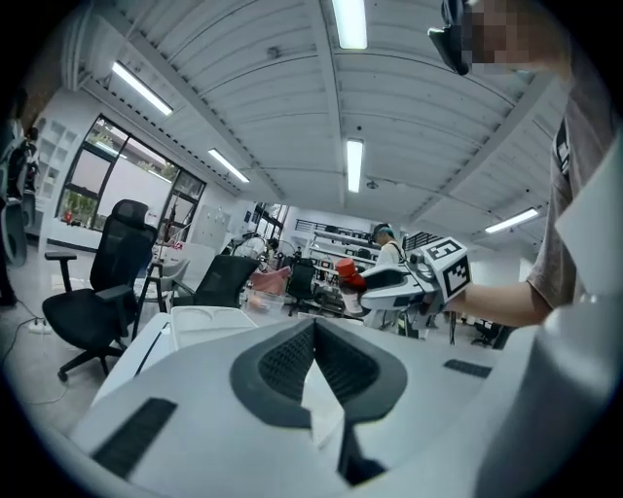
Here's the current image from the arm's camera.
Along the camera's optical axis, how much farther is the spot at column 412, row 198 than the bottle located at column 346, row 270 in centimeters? About 250 centimetres
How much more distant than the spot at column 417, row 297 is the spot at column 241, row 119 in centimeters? About 156 centimetres
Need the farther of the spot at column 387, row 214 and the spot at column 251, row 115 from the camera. The spot at column 387, row 214
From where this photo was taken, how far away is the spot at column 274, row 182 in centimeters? About 372 centimetres
